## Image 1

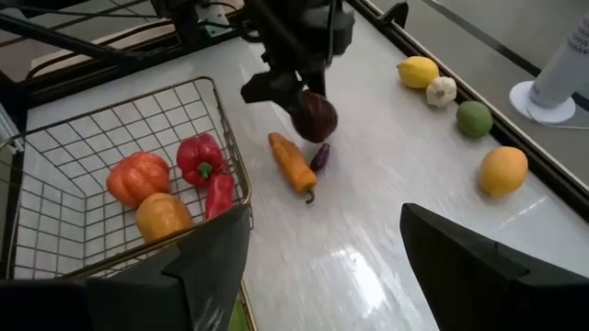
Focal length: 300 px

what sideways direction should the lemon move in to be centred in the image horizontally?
left
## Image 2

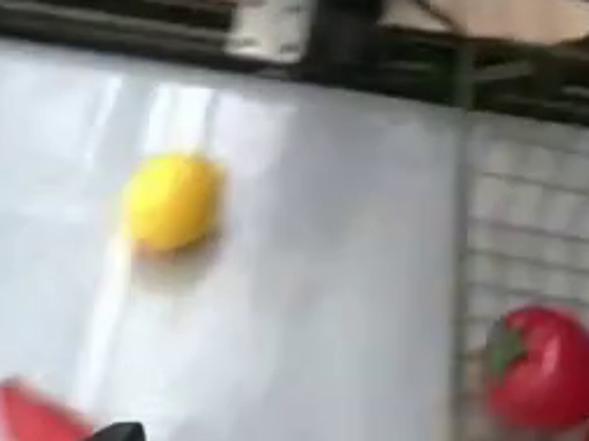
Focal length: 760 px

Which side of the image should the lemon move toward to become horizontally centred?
right
